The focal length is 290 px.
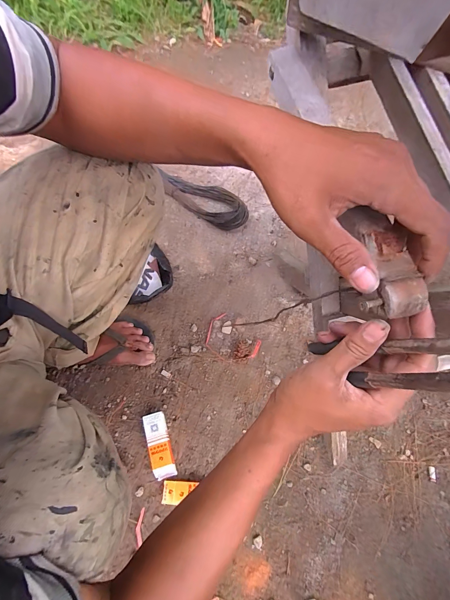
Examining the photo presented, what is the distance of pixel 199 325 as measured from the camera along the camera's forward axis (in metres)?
0.673

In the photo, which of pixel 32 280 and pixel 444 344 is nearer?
pixel 444 344

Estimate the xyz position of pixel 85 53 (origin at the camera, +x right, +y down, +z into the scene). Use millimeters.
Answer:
(-123, -214, 283)

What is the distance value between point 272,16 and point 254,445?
1675mm

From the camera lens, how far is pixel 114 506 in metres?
0.220

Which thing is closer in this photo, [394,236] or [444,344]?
[444,344]

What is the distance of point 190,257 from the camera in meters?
0.751

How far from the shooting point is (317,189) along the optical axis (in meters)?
0.201

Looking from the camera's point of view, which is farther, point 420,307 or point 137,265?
point 137,265

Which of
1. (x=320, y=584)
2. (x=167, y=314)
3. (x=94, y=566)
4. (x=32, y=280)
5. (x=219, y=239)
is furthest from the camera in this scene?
(x=219, y=239)

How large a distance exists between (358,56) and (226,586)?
30.47 inches

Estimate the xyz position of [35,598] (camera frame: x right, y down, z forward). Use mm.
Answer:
(-118, 186, 159)

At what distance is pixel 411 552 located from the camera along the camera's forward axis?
0.445 m

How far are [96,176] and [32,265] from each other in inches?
5.43

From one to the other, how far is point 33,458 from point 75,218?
26.4cm

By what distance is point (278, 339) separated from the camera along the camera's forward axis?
0.647 meters

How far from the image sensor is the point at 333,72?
1.203 feet

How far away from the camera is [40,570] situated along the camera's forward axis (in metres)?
0.173

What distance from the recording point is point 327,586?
427 mm

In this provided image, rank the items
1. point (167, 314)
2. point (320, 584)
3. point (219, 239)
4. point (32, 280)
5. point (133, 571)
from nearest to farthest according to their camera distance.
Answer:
point (133, 571) → point (32, 280) → point (320, 584) → point (167, 314) → point (219, 239)

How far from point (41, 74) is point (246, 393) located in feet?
1.791

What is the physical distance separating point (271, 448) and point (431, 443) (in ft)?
1.587

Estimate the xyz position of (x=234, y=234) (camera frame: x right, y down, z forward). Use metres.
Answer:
(0.024, -0.164, 0.787)
